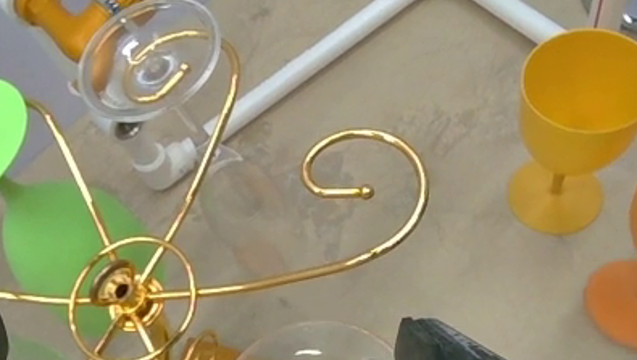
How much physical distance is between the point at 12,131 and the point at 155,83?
7.1 centimetres

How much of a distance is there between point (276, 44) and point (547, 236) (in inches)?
13.48

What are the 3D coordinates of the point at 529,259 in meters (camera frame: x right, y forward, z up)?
(0.171, 0.598, -0.066)

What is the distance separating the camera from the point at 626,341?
1.790ft

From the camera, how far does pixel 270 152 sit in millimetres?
691

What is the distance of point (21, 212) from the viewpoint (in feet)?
1.183

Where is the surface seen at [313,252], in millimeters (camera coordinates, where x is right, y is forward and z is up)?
(-7, 629, -65)

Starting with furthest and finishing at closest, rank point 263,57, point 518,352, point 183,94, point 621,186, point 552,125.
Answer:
point 263,57 > point 621,186 > point 518,352 > point 552,125 > point 183,94

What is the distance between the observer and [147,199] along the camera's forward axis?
2.253 feet

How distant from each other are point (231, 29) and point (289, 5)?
70mm

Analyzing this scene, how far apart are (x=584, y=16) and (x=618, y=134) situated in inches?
11.40

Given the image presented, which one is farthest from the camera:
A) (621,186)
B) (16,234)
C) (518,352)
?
(621,186)

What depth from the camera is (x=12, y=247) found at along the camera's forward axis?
1.213 feet

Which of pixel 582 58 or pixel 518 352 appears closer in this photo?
pixel 582 58

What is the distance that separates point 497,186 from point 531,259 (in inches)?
2.86

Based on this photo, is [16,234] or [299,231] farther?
[299,231]

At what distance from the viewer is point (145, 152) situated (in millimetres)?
631

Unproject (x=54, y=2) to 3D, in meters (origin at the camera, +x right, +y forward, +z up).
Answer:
(-0.163, 0.412, 0.109)

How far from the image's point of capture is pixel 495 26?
72.2 centimetres

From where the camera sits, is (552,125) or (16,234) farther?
(552,125)

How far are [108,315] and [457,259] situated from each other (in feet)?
1.243

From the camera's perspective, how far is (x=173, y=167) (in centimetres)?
67.0

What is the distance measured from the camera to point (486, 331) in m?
0.572
